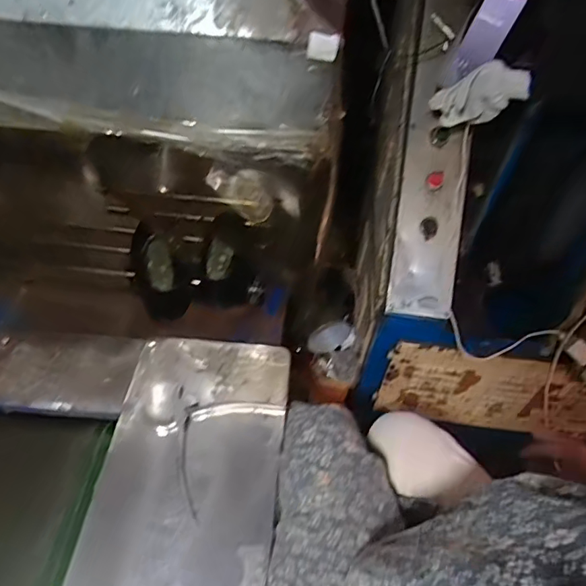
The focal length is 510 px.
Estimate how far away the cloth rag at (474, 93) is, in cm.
87.4
